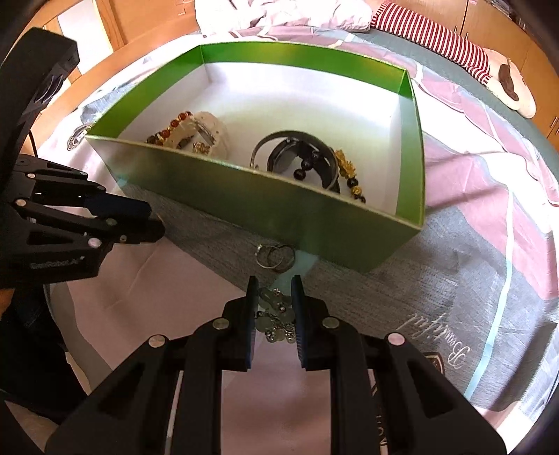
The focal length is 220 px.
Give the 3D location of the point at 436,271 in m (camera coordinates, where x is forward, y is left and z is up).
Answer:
(0.129, -0.123, -0.033)

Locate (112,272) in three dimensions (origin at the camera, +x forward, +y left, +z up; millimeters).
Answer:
(147, 145, -39)

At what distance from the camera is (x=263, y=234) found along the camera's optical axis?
0.503ft

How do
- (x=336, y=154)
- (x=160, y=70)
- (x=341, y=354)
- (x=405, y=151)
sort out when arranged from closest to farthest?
1. (x=341, y=354)
2. (x=405, y=151)
3. (x=336, y=154)
4. (x=160, y=70)

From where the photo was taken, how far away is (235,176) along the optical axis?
10.0 cm

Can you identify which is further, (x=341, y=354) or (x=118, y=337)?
(x=118, y=337)

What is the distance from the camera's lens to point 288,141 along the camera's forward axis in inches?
6.08

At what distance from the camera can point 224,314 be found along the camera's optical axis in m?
0.087

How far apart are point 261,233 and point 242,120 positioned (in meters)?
0.141

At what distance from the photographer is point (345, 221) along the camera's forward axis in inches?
3.74

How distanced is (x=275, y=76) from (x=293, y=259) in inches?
9.15

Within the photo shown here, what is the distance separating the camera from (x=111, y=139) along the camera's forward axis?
117 millimetres

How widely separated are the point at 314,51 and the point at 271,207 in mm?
205

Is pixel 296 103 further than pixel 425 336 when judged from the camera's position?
Yes

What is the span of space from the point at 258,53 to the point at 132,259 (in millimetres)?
270

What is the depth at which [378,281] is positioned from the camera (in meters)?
0.136

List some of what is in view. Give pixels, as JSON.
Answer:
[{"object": "bed sheet", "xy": [471, 280]}, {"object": "silvery coin chain", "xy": [276, 315]}]

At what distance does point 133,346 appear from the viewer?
0.395 feet
